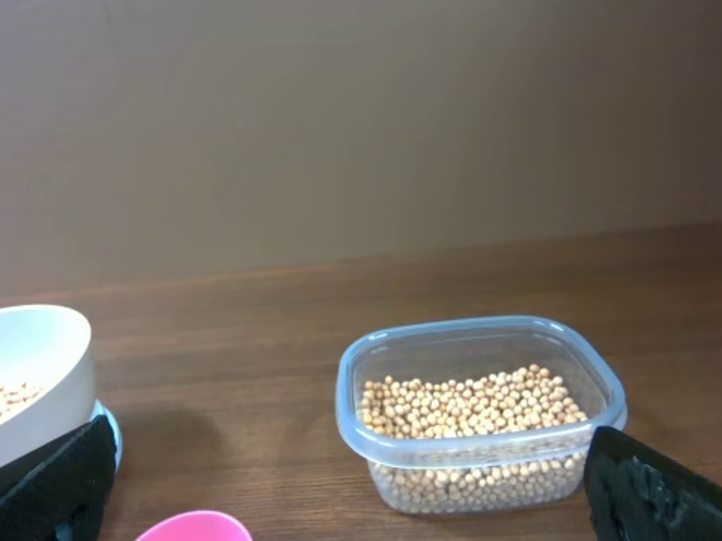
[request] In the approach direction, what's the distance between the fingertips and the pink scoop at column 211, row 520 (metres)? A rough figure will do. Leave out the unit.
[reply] 0.11
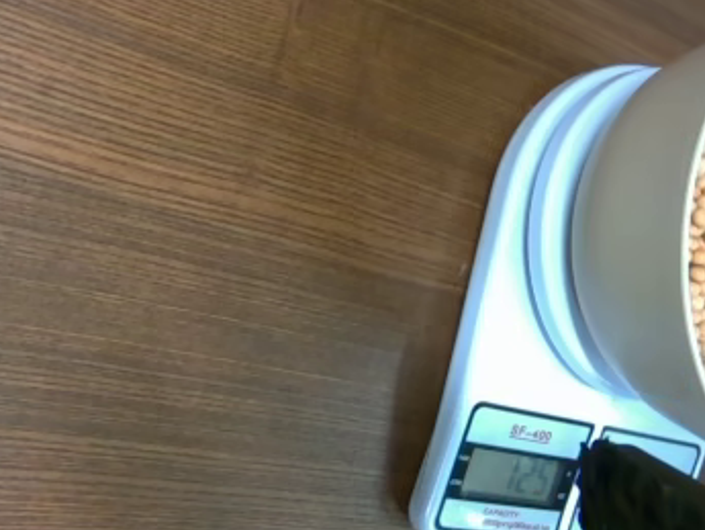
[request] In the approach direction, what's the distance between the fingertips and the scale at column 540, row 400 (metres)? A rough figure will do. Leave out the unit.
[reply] 0.14
